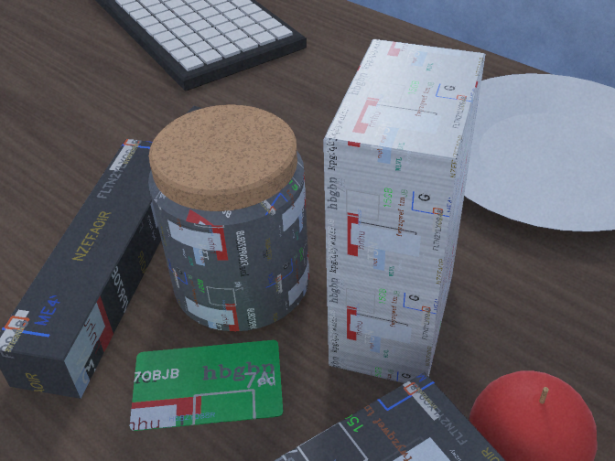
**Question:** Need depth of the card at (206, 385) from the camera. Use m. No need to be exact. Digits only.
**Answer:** 0.43

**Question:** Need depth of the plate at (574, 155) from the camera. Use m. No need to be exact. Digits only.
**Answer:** 0.57

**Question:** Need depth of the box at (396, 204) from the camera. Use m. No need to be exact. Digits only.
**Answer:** 0.33

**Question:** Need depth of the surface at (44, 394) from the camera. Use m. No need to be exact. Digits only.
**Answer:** 0.43

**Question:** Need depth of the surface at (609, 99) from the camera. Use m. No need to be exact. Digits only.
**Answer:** 0.60

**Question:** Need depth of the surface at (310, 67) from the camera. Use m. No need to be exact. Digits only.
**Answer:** 0.68

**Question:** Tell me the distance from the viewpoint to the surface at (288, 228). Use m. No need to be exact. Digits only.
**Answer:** 0.41

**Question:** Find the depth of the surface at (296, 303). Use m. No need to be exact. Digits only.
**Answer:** 0.46

